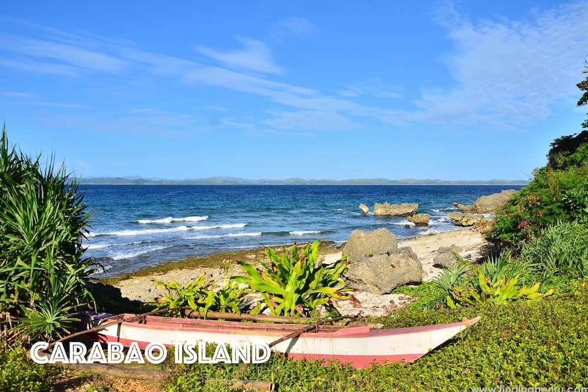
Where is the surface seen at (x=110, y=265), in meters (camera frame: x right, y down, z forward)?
(-8.61, 3.28, 17.16)

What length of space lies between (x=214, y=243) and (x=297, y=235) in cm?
685

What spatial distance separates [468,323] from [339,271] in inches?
95.1

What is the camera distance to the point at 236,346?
5189 mm

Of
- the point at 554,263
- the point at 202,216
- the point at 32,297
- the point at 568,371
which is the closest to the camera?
the point at 568,371

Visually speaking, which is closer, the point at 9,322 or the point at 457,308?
the point at 9,322

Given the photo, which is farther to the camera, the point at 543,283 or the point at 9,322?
the point at 543,283

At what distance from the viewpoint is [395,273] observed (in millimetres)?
10034

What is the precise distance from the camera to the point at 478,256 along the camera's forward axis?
1293 cm

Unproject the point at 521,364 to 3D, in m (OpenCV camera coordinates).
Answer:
(2.65, 1.96, 4.29)

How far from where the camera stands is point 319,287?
6490 mm

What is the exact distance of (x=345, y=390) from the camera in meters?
4.54

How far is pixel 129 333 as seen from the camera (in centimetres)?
555

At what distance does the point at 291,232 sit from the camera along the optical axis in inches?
1155

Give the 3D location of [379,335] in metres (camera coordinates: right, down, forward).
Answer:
(1.17, 1.92, 5.04)

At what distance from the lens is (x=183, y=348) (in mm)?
5297

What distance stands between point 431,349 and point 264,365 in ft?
7.41

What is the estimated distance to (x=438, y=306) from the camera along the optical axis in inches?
289

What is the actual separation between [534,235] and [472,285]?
2.90 m

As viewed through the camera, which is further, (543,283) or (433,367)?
(543,283)

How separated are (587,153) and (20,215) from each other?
1585cm

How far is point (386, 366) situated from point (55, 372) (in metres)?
4.44

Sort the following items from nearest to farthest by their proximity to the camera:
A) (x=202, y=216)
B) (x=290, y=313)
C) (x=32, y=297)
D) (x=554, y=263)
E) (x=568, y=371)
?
(x=568, y=371)
(x=32, y=297)
(x=290, y=313)
(x=554, y=263)
(x=202, y=216)
